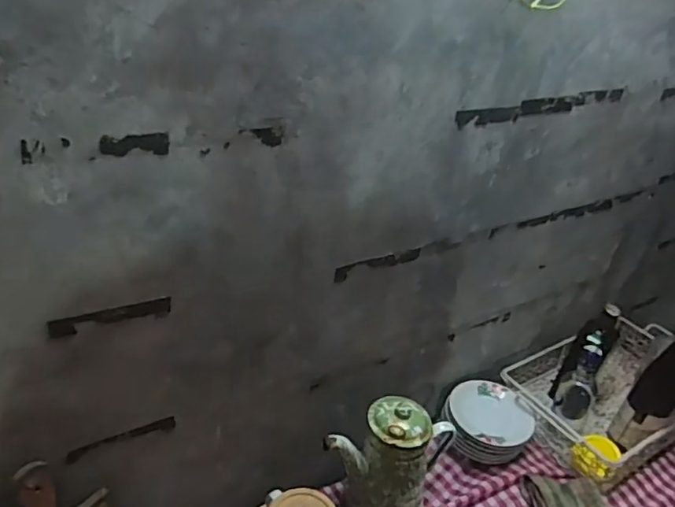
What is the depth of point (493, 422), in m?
0.972
